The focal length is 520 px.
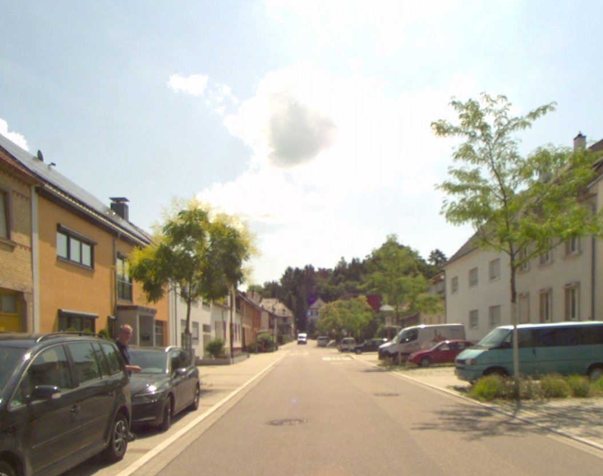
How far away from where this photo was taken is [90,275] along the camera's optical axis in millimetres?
21388

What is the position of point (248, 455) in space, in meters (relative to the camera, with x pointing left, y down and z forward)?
(0.79, 3.15, 7.15)

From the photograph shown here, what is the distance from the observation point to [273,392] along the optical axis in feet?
52.5

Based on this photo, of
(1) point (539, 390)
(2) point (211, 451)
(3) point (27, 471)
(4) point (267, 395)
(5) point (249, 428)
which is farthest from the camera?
(4) point (267, 395)

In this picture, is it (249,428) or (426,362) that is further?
(426,362)

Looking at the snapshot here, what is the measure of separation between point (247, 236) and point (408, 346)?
53.8 feet

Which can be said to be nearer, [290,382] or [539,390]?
[539,390]

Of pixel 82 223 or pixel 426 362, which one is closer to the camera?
pixel 82 223

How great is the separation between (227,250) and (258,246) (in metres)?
1.82

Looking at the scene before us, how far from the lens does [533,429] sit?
9.06 metres

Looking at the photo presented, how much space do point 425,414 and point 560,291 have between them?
1599 centimetres

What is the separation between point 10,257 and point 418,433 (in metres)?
13.3

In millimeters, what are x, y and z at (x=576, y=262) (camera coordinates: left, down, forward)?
(-11887, 1118, 22832)

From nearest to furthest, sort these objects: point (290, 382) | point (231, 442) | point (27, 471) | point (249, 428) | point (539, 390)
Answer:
1. point (27, 471)
2. point (231, 442)
3. point (249, 428)
4. point (539, 390)
5. point (290, 382)

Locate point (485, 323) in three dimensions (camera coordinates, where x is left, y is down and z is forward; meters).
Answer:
(-11.92, 5.60, 33.52)

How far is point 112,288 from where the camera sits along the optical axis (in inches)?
927

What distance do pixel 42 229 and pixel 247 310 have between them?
50.5m

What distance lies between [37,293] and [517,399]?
48.8 feet

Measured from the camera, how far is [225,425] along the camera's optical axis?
9.92m

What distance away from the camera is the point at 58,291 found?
18561 millimetres

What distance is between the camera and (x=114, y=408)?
243 inches

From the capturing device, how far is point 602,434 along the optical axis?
8.26 m

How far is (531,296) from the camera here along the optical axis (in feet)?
88.6
